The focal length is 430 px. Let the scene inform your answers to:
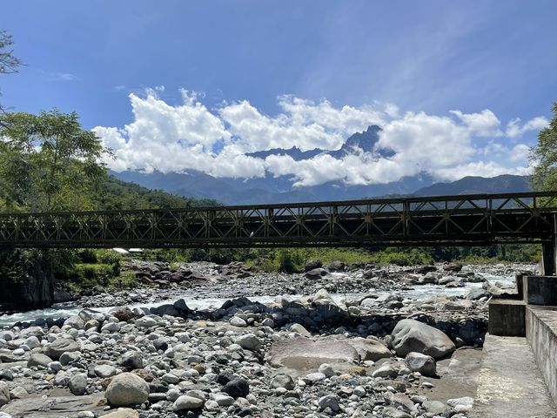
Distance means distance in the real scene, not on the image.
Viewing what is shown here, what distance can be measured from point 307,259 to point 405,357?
5881cm

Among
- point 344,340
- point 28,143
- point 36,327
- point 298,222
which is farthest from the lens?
point 28,143

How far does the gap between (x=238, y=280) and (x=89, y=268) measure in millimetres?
18596

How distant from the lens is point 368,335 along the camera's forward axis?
1631 cm

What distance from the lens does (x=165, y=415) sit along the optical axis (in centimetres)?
761

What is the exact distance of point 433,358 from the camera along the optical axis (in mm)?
12391

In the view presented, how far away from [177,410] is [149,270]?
129 feet

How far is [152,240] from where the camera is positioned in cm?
2498

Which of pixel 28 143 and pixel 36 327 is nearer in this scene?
pixel 36 327

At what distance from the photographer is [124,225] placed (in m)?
28.9

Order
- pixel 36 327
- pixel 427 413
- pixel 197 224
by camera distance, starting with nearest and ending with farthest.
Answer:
pixel 427 413 → pixel 36 327 → pixel 197 224

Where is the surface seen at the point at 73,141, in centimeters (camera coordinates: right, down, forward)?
(-1766, -581, 3722)

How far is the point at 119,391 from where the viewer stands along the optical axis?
8.08 meters

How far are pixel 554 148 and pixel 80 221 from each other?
113ft

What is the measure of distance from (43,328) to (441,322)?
1638cm

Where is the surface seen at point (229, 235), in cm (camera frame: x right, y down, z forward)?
(-290, 157, 2547)

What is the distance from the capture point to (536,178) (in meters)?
32.2

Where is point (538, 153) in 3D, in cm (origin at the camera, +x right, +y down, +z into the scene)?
(1944, -414, 3231)

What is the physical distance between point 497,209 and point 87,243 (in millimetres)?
22829

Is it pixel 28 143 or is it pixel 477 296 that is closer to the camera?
pixel 477 296

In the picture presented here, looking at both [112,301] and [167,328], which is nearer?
[167,328]

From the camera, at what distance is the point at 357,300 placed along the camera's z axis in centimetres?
2609

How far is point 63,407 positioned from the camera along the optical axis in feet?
26.6
